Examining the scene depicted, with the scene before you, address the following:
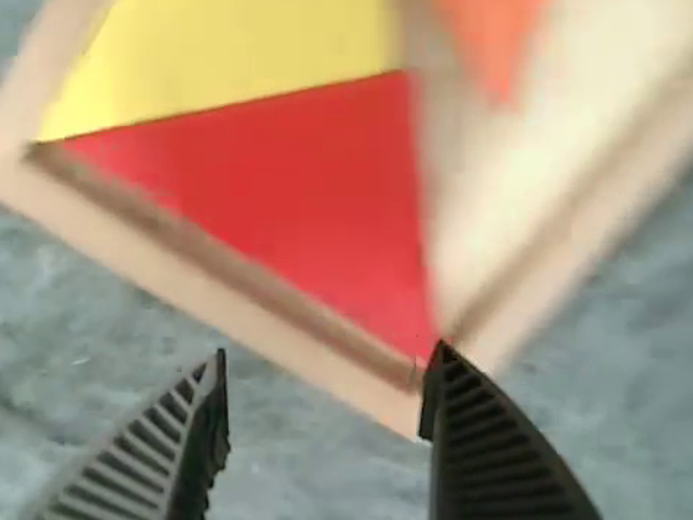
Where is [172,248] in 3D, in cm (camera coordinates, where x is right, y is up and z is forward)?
(-3.6, 0.2, 13.6)

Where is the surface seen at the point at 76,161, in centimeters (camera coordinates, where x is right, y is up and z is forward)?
(-5.2, 1.9, 12.7)

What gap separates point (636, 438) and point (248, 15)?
0.138 m

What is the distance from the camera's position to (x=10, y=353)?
5.83 inches

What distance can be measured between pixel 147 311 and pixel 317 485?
2.46 inches

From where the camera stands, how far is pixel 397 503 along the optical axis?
17.3 cm

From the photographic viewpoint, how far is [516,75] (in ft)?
0.429

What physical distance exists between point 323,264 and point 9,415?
0.085 m

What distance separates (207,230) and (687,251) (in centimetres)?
10.7

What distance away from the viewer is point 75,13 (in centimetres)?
11.5

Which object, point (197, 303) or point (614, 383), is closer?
point (197, 303)

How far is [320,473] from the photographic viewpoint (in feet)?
0.547

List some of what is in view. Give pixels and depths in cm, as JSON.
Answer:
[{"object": "red triangle", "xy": [299, 188], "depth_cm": 13.3}]

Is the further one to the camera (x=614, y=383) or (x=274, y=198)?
(x=614, y=383)

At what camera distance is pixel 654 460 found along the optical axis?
6.96 inches

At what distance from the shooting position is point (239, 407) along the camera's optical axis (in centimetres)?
15.7

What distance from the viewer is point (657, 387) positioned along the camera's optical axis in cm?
16.9

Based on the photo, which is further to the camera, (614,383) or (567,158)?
(614,383)
